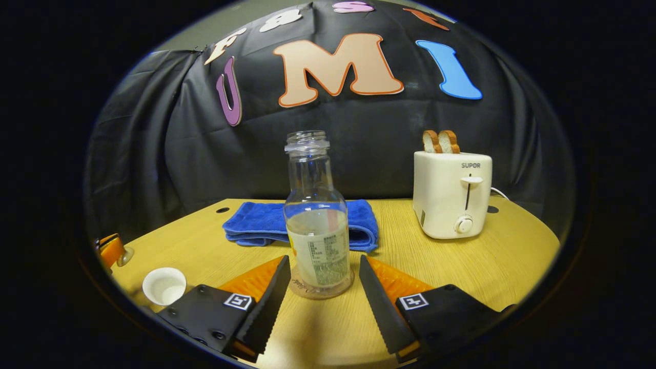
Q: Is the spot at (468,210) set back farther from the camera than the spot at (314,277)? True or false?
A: true
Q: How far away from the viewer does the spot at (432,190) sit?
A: 22.9 centimeters
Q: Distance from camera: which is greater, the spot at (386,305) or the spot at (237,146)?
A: the spot at (237,146)
